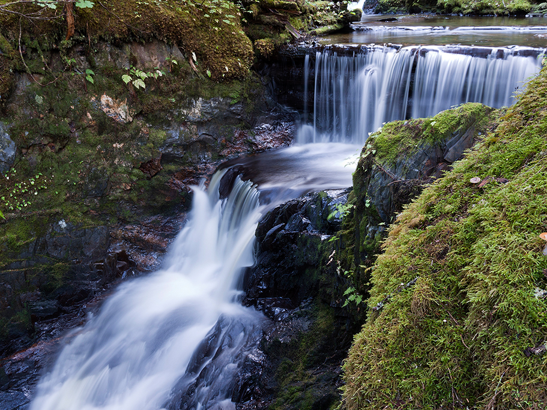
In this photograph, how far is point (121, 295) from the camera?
20.5 feet

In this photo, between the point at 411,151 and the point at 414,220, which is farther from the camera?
the point at 411,151

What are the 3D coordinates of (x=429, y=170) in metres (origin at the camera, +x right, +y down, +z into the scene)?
(1.41, -0.32, 3.17)

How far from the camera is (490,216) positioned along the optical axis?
1721 mm

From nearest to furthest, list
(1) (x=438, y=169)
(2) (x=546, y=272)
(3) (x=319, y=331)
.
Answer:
1. (2) (x=546, y=272)
2. (1) (x=438, y=169)
3. (3) (x=319, y=331)

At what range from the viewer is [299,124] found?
918 cm

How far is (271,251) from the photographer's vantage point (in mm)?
5040

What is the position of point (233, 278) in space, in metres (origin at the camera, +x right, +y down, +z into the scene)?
(-0.65, 1.19, 5.73)

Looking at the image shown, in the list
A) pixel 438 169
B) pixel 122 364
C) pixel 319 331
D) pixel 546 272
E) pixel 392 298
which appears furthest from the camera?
pixel 122 364

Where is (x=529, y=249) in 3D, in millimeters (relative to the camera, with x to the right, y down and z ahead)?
(1101, 191, 1501)

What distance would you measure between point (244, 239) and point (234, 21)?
18.1ft

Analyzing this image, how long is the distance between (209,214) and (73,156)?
2748 millimetres

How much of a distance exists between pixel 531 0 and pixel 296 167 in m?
15.2

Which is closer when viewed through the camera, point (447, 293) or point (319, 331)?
point (447, 293)

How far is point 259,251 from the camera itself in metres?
5.34

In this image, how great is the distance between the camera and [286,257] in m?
4.79

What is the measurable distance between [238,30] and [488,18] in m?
11.8

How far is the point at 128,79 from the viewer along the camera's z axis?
687 centimetres

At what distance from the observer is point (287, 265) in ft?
15.6

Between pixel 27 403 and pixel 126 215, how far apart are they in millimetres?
3340

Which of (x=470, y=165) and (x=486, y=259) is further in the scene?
(x=470, y=165)

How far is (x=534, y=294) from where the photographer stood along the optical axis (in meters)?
1.38

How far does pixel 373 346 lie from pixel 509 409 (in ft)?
1.96
